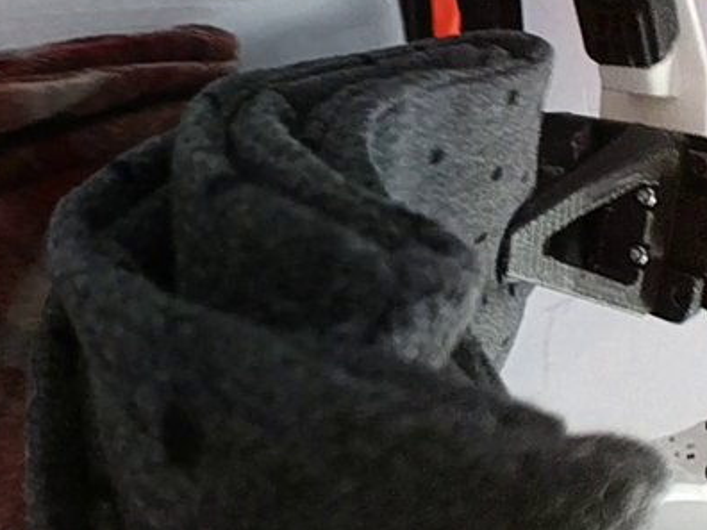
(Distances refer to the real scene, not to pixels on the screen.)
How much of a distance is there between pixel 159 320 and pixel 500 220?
0.123m

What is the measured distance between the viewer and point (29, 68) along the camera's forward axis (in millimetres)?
129

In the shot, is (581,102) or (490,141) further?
(581,102)

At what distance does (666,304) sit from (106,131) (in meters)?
0.204

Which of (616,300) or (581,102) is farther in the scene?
(581,102)

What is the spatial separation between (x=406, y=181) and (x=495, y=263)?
57 millimetres

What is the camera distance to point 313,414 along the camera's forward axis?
62mm

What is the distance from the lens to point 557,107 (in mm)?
668

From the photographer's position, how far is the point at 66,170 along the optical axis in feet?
0.520

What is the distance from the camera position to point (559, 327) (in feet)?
2.463

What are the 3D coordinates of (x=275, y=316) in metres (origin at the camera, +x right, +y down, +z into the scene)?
(-0.010, 0.006, 0.075)

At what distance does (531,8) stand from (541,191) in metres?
0.557

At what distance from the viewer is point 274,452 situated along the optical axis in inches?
2.48

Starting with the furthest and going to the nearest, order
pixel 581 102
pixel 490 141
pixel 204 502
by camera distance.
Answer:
1. pixel 581 102
2. pixel 490 141
3. pixel 204 502

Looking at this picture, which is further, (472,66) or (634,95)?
(634,95)

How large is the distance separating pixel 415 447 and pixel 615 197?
0.547 ft

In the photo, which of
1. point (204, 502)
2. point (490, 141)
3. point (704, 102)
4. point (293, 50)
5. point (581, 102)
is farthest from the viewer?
point (581, 102)

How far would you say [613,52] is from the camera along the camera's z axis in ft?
0.687

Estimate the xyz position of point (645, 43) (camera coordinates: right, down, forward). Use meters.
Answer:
(0.109, -0.076, 0.197)

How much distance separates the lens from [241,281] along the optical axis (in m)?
0.076

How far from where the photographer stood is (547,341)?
0.762 meters

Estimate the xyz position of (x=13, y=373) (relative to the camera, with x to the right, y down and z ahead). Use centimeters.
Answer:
(-9.1, 3.2, 14.7)
